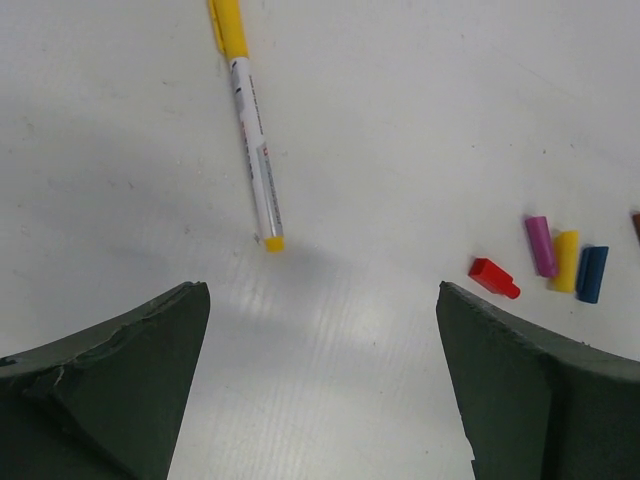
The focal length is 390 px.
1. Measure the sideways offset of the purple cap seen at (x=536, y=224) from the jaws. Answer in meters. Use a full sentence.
For the fingers to line up with the purple cap seen at (x=536, y=224), the hand should shift 0.141 m to the right.
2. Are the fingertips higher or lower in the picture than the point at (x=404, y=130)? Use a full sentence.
The fingertips are lower in the picture.
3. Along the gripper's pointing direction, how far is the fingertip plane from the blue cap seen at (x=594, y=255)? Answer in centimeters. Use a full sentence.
In the pointing direction, the distance still to close between the jaws and the blue cap seen at (x=594, y=255) is 8.9 cm.
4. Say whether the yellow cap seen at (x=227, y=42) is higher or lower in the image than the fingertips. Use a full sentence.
The yellow cap seen at (x=227, y=42) is higher in the image.
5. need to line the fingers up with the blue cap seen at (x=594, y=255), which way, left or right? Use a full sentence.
Relative to the gripper, the blue cap seen at (x=594, y=255) is on the right.
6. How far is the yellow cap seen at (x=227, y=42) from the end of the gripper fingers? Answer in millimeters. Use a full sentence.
The gap between the jaw tips and the yellow cap seen at (x=227, y=42) is about 138 mm.
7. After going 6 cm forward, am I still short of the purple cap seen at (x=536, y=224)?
yes
